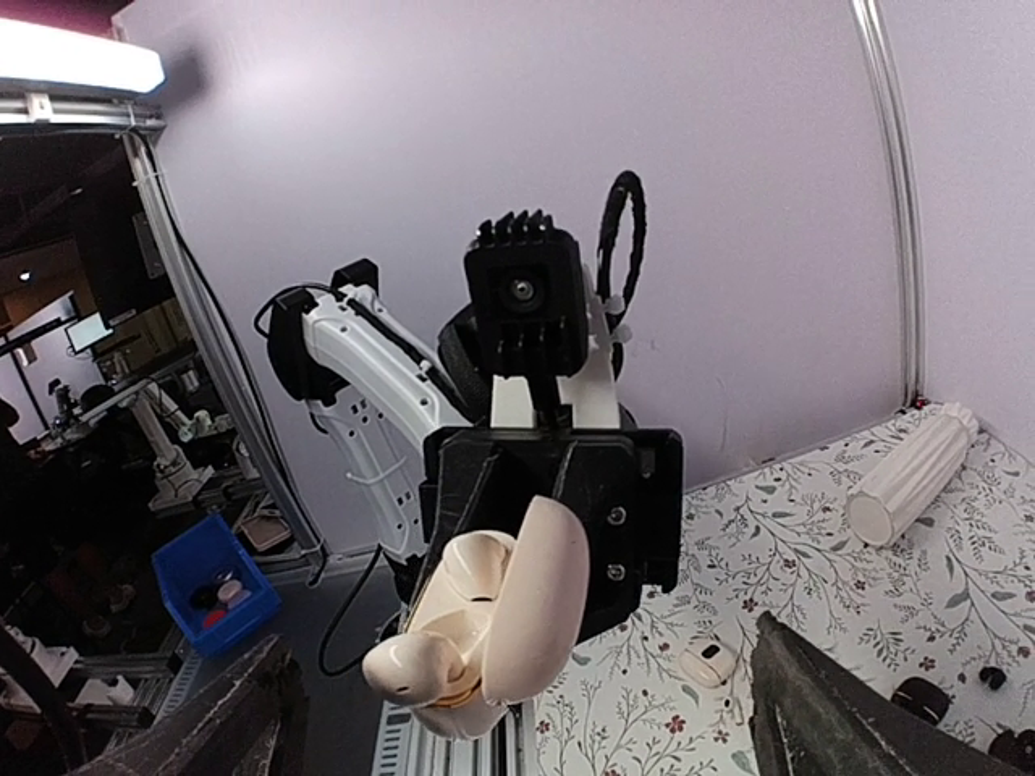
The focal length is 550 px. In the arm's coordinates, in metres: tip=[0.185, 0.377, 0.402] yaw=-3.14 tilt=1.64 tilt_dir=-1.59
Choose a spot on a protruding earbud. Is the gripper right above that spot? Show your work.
Protruding earbud: pixel (408, 666)
Going straight down, the gripper lands at: (526, 667)
Gap right in the image ≈ -0.020 m
Gap up in the image ≈ -0.003 m
Image right, in the arm's axes = (cos(yaw), sin(yaw)) = (cos(-3.14), sin(-3.14)) = (-1.000, -0.002)
Image up, in the arm's axes = (-sin(yaw), cos(yaw)) = (0.002, -1.000)
Move = gap right * image right + gap up * image up = -0.020 * (-1.000, -0.002) + (-0.003) * (0.002, -1.000) = (0.020, 0.003) m
New position = tip + move = (0.185, 0.377) + (0.020, 0.003) = (0.205, 0.380) m
Length of the move = sqrt(0.020^2 + 0.003^2) = 0.02022 m
Lined up (within 0.02 m)? 0.02022 >= 0.02, so no
